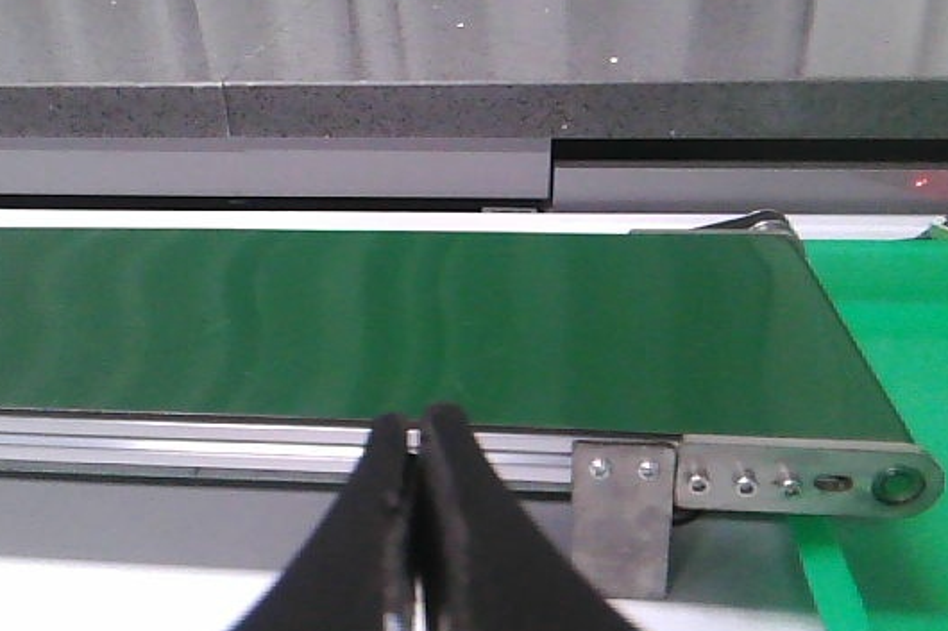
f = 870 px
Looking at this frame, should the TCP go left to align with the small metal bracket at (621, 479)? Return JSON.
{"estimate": false}
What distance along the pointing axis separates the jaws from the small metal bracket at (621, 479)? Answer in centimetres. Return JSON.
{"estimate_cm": 14.6}
